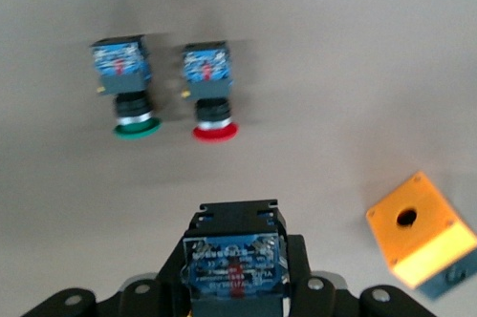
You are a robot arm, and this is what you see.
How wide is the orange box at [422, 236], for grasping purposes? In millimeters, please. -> 73 millimeters wide.
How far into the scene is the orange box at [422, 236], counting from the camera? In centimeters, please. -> Somewhere near 31.7 centimeters.
